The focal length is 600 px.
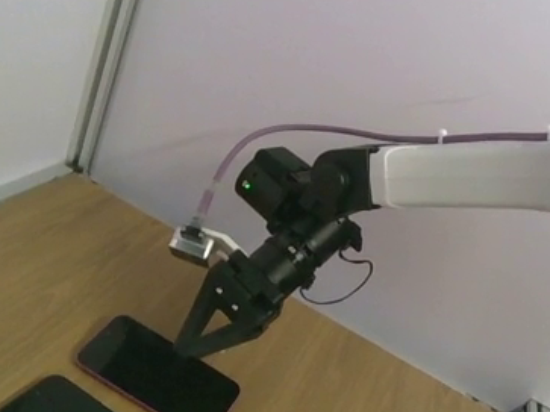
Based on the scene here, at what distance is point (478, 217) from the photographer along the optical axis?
0.730 metres

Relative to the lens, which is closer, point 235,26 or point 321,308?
point 235,26

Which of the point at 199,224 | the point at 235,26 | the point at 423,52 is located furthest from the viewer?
the point at 235,26

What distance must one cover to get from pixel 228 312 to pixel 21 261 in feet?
0.806

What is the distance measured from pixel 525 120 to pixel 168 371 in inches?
19.01

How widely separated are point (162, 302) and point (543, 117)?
0.485 meters

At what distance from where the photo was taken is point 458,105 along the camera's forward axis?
69.7 cm

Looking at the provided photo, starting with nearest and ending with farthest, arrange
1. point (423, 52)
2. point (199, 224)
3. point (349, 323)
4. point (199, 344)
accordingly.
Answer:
1. point (199, 344)
2. point (199, 224)
3. point (423, 52)
4. point (349, 323)

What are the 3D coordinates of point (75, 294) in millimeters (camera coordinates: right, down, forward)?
(-205, 93, 641)

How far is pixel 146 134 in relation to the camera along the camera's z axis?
2.802 ft

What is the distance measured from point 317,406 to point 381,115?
355mm

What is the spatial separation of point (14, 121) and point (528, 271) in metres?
0.649

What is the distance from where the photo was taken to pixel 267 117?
786mm

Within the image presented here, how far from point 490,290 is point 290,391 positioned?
1.004ft

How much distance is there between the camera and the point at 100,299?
0.651 metres

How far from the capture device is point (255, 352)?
66.8 cm

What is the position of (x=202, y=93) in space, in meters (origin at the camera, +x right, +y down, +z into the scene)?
(-0.092, -0.146, 0.807)

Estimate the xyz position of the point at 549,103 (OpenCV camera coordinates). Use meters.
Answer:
(0.315, -0.119, 0.659)

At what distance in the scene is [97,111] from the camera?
853mm

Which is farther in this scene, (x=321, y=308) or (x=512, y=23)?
(x=321, y=308)

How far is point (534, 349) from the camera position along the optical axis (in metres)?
0.758

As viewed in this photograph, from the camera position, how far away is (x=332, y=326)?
0.762 metres

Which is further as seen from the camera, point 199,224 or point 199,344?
point 199,224
